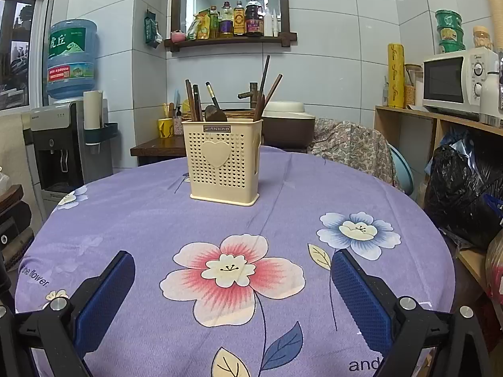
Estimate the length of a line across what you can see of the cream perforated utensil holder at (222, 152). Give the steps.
Actual size ~ 13.6 cm
Edges: (187, 159), (258, 163)
Size in the image = sqrt((258 - 187)**2 + (163 - 159)**2) = 71 px
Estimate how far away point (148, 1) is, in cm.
101.2
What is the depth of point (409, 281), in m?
0.23
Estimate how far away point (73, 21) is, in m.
0.76
